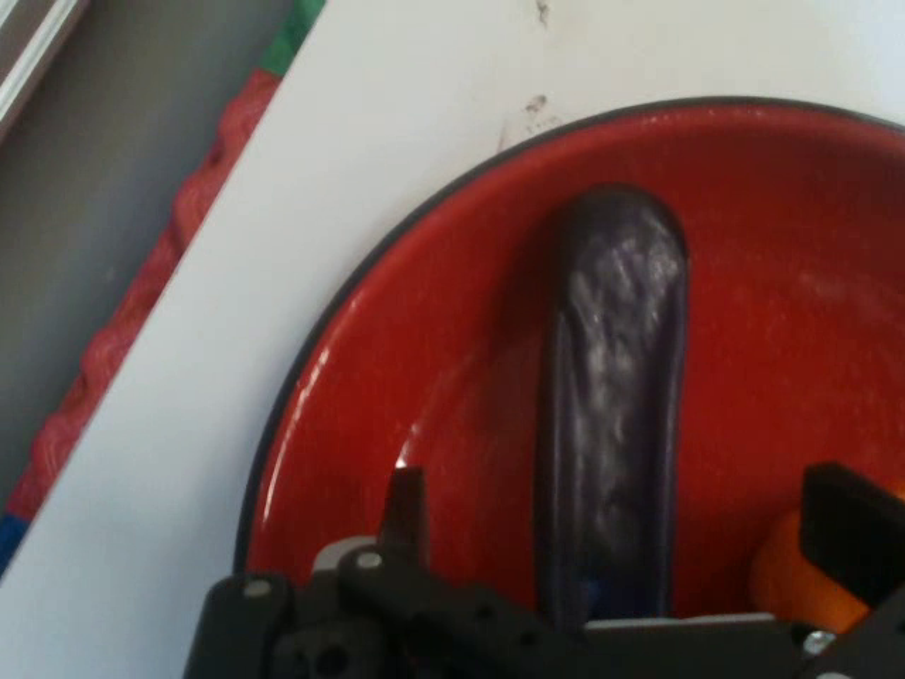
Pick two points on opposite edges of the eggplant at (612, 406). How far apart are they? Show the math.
Real size ≈ 3.2 cm
Endpoints: (542, 402), (674, 411)
Size in pixels = √((674 − 542)² + (411 − 402)²) = 132 px
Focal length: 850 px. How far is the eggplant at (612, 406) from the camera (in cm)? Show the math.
Distance = focal length × real size / size in pixels = 850 × 3.2 / 132 = 20.6 cm
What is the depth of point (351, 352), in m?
0.222
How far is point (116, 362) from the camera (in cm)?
45.4
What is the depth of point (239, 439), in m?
0.242
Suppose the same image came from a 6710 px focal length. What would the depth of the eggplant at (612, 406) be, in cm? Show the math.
Distance = focal length × real size / size in pixels = 6710 × 3.2 / 132 = 162.7 cm
